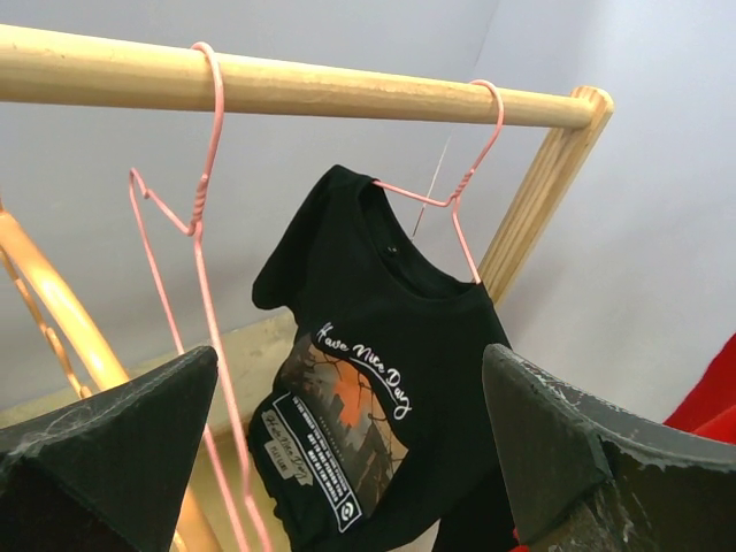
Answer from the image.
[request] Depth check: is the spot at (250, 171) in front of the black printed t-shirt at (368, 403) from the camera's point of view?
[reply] No.
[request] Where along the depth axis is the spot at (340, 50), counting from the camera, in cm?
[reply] 65 centimetres.
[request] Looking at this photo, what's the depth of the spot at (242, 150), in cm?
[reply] 64 centimetres.
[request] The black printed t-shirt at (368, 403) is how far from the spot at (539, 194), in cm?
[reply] 30 centimetres.
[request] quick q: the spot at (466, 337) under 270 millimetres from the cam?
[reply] No.
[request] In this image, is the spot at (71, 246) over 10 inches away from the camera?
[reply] Yes.
